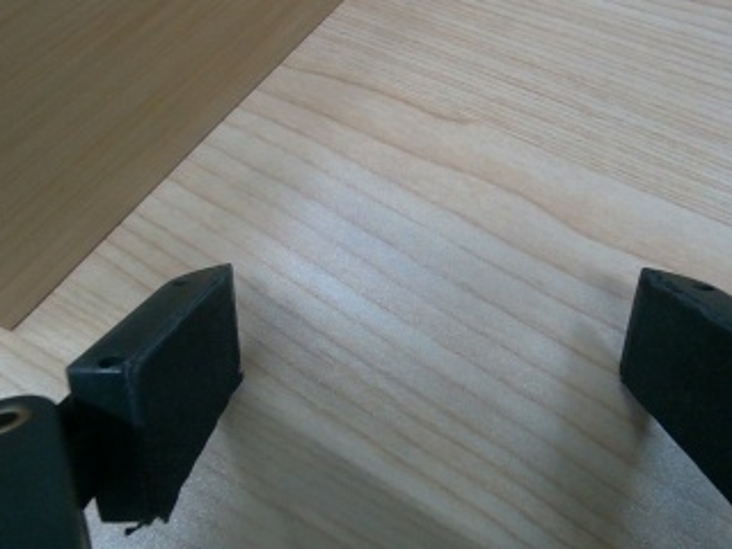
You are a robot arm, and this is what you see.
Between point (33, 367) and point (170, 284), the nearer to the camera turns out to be point (170, 284).
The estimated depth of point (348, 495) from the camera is nine centimetres.
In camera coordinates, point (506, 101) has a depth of fourteen centimetres.
